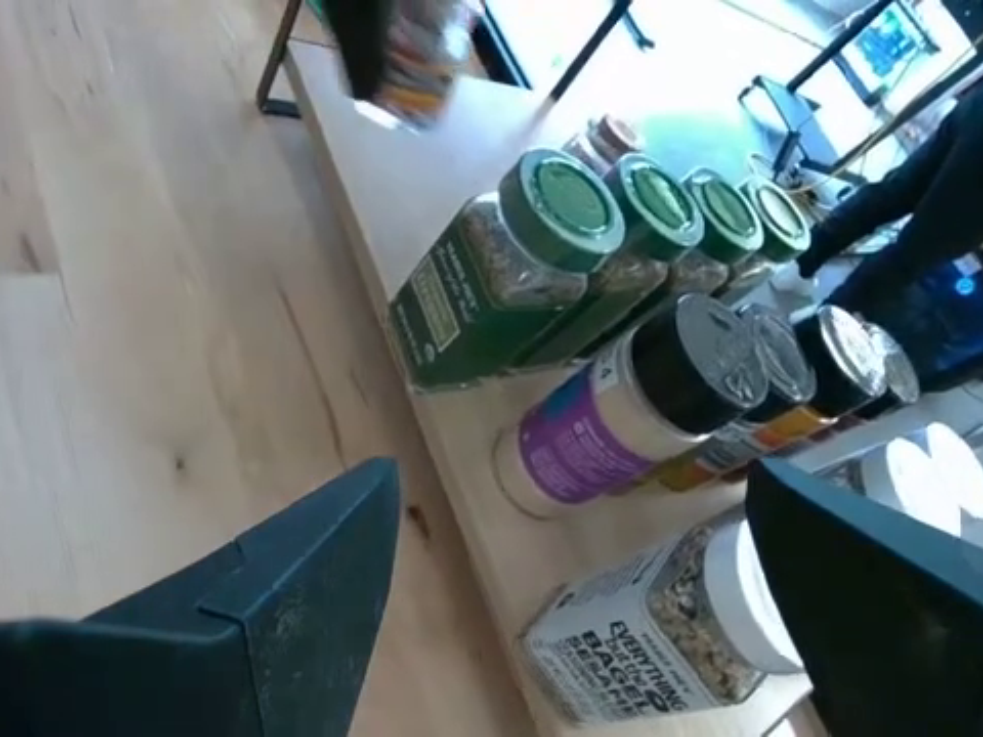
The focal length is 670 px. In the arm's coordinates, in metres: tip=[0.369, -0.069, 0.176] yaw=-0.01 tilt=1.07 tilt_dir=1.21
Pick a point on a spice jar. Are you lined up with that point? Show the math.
Spice jar: pixel (668, 385)
Going straight down, the gripper lands at: (262, 672)
Error right in the picture ≈ 0.078 m
Error up in the picture ≈ 0.074 m
Picture right, in the arm's axes = (cos(yaw), sin(yaw)) = (cos(-0.01), sin(-0.01)) = (1.000, -0.010)
Picture up, in the arm's axes = (-sin(yaw), cos(yaw)) = (0.010, 1.000)
Move = error right · picture right + error up · picture up = 0.078 · (1.000, -0.010) + 0.074 · (0.010, 1.000) = (0.079, 0.073) m
Target = tip + move = (0.369, -0.069) + (0.079, 0.073) = (0.448, 0.004) m
Distance to move = √(0.079² + 0.073²) = 0.108 m
Lined up (within 0.02 m)? 0.108 ≥ 0.02, so no
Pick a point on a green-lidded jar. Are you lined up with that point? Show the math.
Green-lidded jar: pixel (531, 236)
Going straight down, the gripper lands at: (262, 672)
Error right in the picture ≈ 0.025 m
Error up in the picture ≈ 0.113 m
Picture right, in the arm's axes = (cos(yaw), sin(yaw)) = (cos(-0.01), sin(-0.01)) = (1.000, -0.010)
Picture up, in the arm's axes = (-sin(yaw), cos(yaw)) = (0.010, 1.000)
Move = error right · picture right + error up · picture up = 0.025 · (1.000, -0.010) + 0.113 · (0.010, 1.000) = (0.026, 0.113) m
Target = tip + move = (0.369, -0.069) + (0.026, 0.113) = (0.395, 0.044) m
Distance to move = √(0.026² + 0.113²) = 0.116 m
Lined up (within 0.02 m)? 0.116 ≥ 0.02, so no
